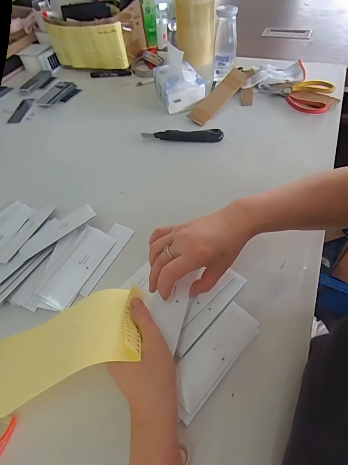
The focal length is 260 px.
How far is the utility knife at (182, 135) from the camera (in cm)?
60.1
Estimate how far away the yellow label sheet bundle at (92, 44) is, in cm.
80.2
